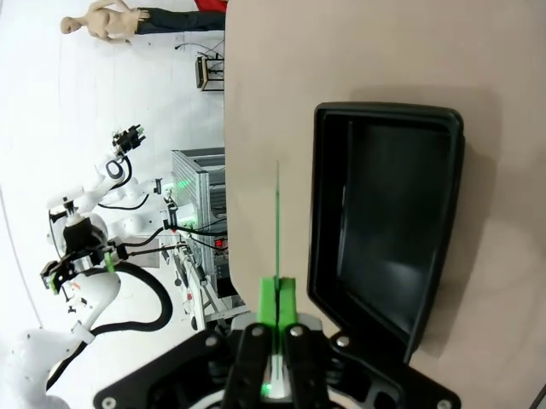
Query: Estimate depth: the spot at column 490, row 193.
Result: Approximately 14.9 centimetres.
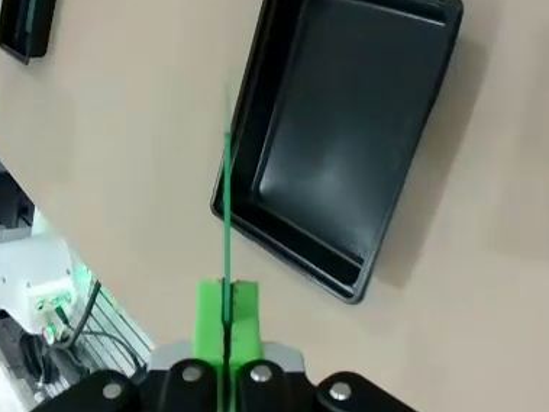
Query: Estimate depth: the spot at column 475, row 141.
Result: Approximately 28.7 centimetres.
